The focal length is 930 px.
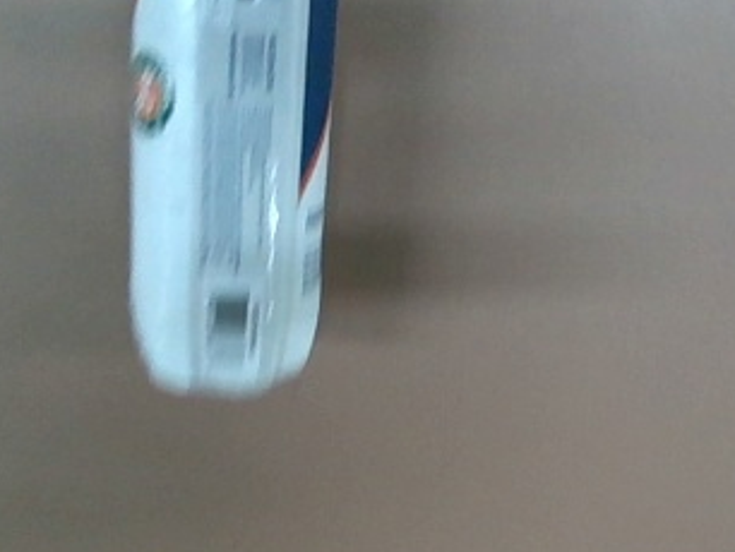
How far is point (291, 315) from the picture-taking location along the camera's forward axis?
0.377 m

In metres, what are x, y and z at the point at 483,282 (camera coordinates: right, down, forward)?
(0.052, 0.003, 0.411)

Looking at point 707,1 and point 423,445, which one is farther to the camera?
point 423,445

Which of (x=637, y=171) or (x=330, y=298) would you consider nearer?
(x=637, y=171)

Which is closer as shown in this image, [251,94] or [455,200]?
[251,94]

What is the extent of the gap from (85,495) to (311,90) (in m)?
0.246

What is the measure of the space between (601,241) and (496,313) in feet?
0.189

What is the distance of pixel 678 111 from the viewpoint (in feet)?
1.218

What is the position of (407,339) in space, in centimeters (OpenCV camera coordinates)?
(1.9, 2.9, 42.6)

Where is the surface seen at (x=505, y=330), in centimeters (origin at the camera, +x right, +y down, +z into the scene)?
(6.3, 2.4, 41.7)

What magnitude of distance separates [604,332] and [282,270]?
0.147 meters

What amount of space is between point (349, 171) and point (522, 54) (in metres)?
0.089

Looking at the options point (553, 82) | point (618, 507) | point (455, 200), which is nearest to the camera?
point (553, 82)

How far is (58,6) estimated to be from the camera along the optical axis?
397 millimetres

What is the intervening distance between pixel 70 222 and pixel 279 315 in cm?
11.8

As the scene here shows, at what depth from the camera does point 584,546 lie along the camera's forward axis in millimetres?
451

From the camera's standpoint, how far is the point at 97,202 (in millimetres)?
425

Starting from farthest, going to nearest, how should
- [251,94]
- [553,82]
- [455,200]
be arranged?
[455,200] → [553,82] → [251,94]

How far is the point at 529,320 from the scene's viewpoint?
414mm

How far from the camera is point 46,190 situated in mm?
427

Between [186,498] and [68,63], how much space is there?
210 mm

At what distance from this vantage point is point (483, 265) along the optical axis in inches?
16.07

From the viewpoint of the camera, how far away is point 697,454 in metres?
0.424
